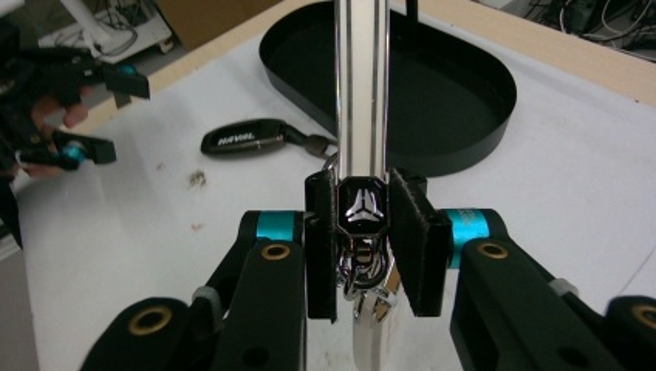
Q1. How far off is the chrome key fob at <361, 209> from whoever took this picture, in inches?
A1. 3.7in

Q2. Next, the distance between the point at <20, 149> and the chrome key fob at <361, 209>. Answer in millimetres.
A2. 280mm

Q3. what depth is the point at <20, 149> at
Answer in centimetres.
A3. 24.4cm

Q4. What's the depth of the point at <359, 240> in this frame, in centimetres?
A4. 9.1cm

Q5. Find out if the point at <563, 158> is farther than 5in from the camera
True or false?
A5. true

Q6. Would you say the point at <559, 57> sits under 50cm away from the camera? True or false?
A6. true

